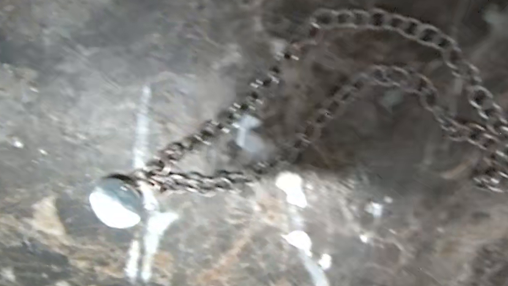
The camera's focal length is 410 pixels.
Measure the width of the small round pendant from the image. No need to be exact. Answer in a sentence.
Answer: It measures about 2 cm.
